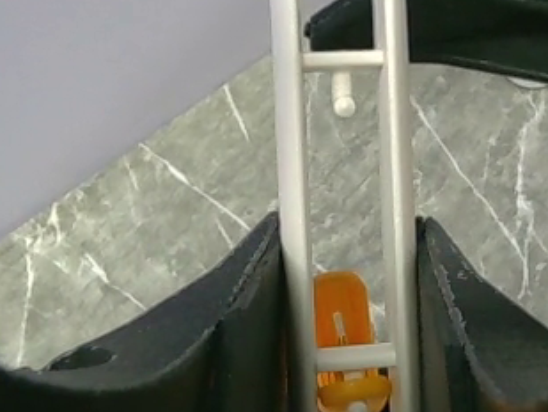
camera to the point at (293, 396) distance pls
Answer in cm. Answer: 12.3
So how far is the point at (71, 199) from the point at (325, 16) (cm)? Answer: 50.3
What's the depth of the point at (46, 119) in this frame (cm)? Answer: 55.7
